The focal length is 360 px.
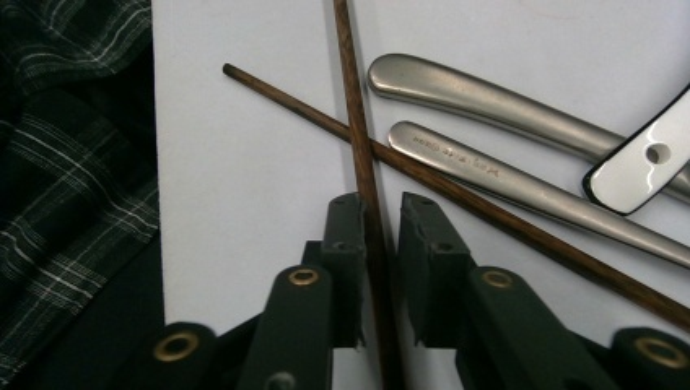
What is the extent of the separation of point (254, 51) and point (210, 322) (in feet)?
0.32

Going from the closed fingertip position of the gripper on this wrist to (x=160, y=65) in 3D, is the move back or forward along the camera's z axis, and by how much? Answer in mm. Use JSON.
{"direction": "forward", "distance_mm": 22}

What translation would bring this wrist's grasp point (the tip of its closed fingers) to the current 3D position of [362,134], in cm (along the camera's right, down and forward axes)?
(-0.3, -2.7, 0.5)

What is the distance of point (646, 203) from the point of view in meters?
0.11

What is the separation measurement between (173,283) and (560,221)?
11.8 cm

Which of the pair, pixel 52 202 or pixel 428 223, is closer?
pixel 428 223

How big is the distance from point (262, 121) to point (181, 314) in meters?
0.07

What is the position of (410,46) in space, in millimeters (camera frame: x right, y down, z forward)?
(25, -56, 132)

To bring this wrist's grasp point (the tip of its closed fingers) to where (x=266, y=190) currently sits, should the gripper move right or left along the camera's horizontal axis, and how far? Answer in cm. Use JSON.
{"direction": "left", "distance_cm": 3.4}

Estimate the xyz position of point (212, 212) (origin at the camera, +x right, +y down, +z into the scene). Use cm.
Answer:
(-4.2, 0.5, 11.3)

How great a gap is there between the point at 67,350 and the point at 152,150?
0.12 meters

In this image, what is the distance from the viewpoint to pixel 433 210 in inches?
3.18

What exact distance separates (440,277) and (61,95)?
240 mm

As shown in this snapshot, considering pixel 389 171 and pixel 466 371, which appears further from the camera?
pixel 389 171

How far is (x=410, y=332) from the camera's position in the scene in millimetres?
81

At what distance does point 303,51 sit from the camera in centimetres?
13.3

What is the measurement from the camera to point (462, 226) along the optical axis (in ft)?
0.35

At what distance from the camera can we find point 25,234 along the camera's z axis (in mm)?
187

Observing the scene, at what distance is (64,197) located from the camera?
0.641 ft

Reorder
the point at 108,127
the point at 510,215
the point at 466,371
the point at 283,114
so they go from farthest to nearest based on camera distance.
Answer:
the point at 108,127 > the point at 283,114 > the point at 510,215 > the point at 466,371

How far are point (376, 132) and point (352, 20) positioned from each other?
0.05 m

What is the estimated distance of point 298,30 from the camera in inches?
5.39

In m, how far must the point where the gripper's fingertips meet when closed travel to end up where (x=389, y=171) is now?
0.02

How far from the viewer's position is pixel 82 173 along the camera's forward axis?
0.660ft

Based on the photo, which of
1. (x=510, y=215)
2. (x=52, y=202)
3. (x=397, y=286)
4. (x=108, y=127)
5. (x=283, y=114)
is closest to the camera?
(x=397, y=286)

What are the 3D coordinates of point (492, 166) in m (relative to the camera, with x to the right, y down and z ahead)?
(0.046, -0.009, 0.110)

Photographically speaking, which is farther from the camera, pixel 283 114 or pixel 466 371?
pixel 283 114
